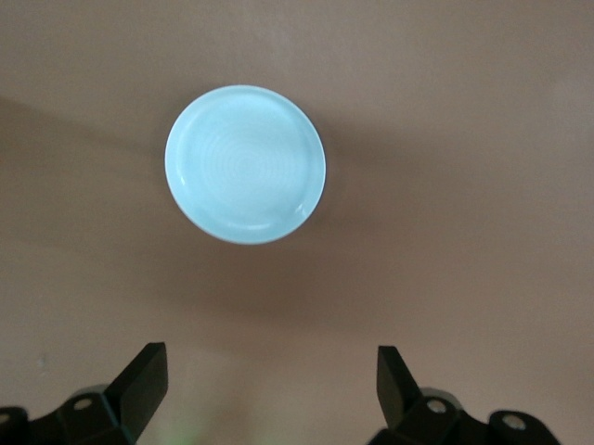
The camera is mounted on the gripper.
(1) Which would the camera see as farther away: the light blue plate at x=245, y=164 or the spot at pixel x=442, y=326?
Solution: The spot at pixel x=442, y=326, it's more distant.
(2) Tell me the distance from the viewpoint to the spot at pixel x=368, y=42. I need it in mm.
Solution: It's about 378 mm away.
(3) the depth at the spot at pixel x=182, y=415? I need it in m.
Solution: I'd say 0.595 m.
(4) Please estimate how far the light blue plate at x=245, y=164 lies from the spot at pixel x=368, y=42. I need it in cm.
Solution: Roughly 19.0 cm.
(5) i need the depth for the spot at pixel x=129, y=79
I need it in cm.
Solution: 39.5 cm or so.
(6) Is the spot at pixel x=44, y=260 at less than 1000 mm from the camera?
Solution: yes
